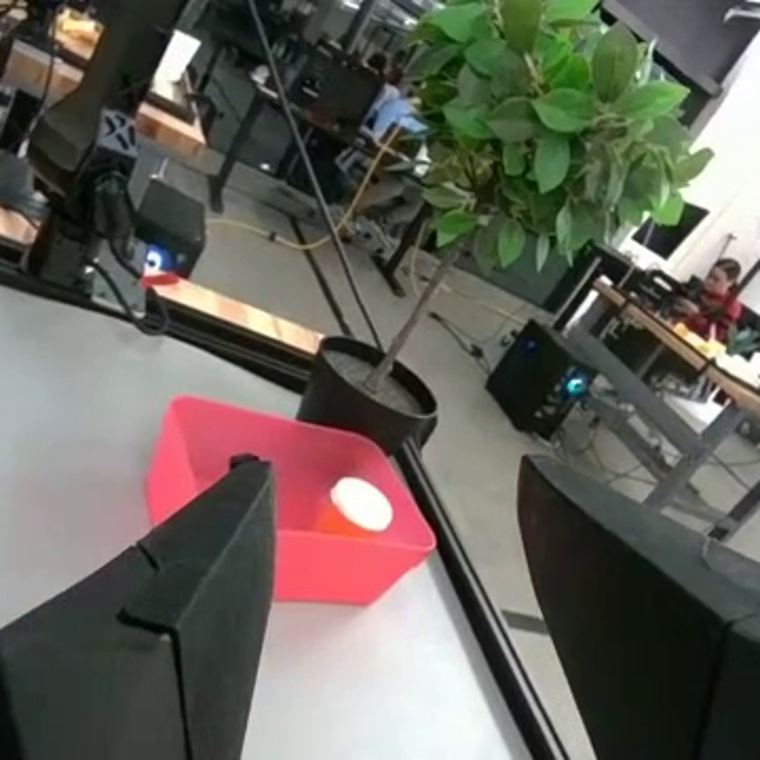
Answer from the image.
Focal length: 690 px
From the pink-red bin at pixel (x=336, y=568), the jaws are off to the right as seen in the photo.
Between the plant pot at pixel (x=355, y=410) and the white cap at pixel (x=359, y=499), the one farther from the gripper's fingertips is the plant pot.
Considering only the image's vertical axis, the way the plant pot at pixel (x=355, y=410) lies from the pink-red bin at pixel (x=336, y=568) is up.
